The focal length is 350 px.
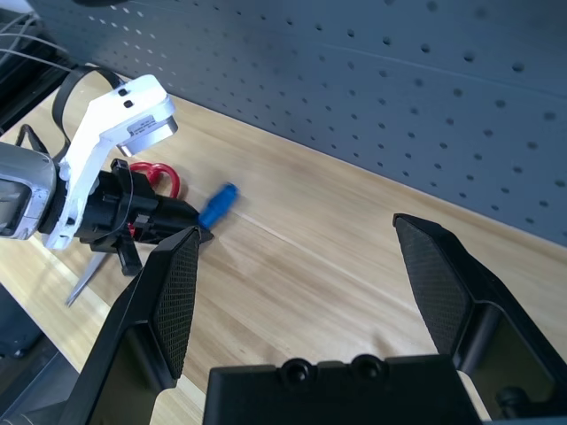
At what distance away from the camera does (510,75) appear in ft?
0.688

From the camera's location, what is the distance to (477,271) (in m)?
0.088

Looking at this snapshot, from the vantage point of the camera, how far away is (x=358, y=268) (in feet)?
1.021

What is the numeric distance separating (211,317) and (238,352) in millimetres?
42

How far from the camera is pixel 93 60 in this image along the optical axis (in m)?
0.556

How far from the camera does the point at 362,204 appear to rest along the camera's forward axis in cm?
33.9

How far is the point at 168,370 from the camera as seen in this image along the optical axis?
94 millimetres

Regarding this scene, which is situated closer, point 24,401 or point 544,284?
point 544,284

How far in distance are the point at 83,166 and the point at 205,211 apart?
13.8cm

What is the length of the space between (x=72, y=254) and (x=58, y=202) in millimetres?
165

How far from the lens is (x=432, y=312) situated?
0.327ft

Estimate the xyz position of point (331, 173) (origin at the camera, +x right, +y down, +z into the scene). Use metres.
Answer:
(0.055, -0.041, 0.367)

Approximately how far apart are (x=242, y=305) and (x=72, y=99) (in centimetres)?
43.7

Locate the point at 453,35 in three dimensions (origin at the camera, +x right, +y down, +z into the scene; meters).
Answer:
(0.105, -0.107, 0.209)

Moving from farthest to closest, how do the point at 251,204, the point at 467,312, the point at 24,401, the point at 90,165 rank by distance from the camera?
the point at 24,401
the point at 251,204
the point at 90,165
the point at 467,312

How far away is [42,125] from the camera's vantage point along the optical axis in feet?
1.673

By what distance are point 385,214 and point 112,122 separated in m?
0.241

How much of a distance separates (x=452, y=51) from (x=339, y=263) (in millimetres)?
186

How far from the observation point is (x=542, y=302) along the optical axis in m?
0.269

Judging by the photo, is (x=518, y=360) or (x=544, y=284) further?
(x=544, y=284)

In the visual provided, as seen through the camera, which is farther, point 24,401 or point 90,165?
point 24,401

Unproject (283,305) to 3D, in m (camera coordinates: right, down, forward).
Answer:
(0.004, 0.082, 0.310)

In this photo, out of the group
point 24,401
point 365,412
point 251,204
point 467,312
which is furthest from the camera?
point 24,401
